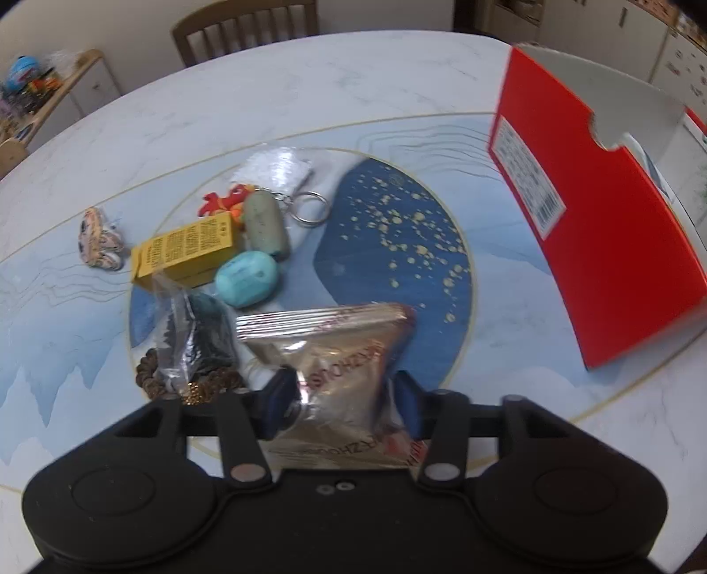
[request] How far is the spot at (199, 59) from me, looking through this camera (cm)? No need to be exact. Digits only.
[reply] 77
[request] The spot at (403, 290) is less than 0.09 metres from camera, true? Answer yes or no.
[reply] no
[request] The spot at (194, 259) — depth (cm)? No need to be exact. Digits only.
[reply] 19
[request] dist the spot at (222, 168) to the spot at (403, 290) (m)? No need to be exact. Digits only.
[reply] 0.20
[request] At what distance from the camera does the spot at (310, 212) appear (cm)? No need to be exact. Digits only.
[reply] 23
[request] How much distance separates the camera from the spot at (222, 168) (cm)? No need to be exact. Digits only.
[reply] 27
